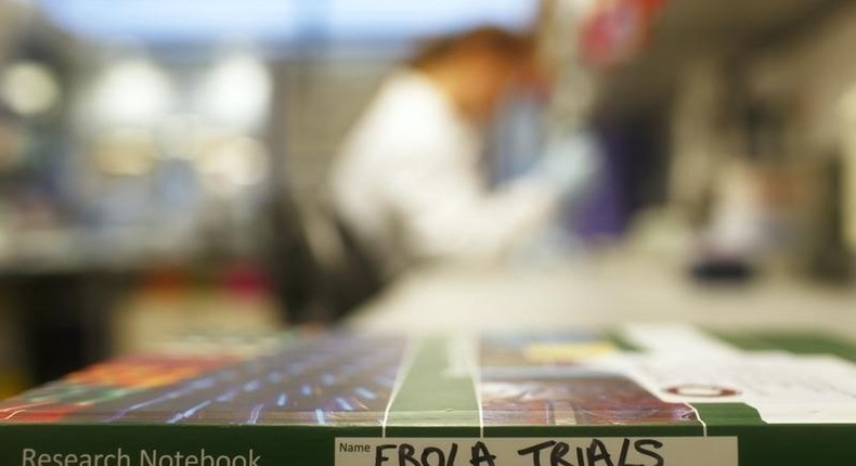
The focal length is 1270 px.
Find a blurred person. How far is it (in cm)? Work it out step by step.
Position in the image: (441, 159)
Endpoints: (389, 276), (493, 29)
Size in pixels = √((493 - 389)² + (276 - 29)²) = 268 px
True size ≈ 80.0 cm
Distance from the camera = focal length · true size / size in pixels = 1270 · 80.0 / 268 = 379.1 cm
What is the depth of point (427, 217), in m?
3.75
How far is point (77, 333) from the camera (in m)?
4.97
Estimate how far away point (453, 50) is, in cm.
380.2
